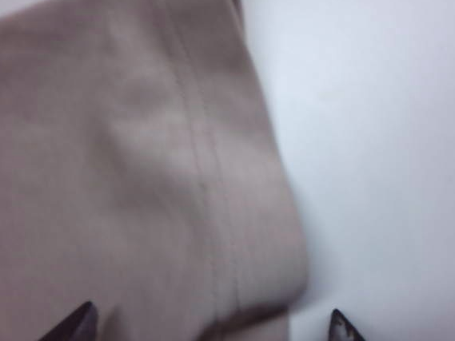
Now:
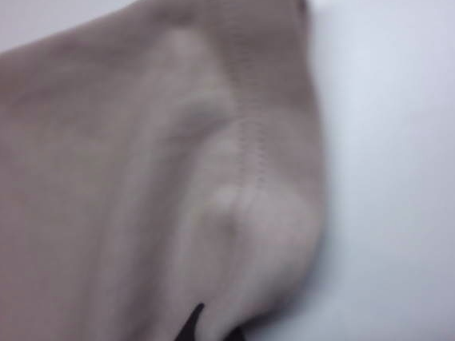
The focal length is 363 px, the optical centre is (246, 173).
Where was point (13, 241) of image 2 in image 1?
out of view
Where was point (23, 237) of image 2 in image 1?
out of view
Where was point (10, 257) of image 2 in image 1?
out of view
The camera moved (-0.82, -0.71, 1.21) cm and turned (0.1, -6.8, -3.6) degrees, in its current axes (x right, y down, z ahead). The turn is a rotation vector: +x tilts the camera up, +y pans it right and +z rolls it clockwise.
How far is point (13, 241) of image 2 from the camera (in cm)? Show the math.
In image 1: out of view, so can't triangulate
Depth by eye ~ 13.1 cm
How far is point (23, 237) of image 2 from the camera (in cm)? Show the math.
In image 1: out of view, so can't triangulate
Depth by eye ~ 13.0 cm
